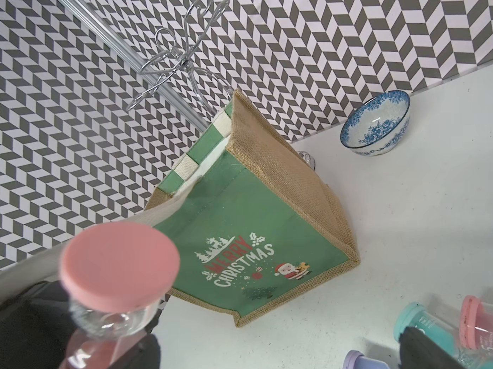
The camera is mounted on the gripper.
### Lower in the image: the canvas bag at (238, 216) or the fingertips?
the fingertips

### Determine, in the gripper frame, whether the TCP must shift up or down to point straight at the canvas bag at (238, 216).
down

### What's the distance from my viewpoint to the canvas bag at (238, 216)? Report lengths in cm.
approximately 27.3cm

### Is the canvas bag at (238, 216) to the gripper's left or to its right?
left

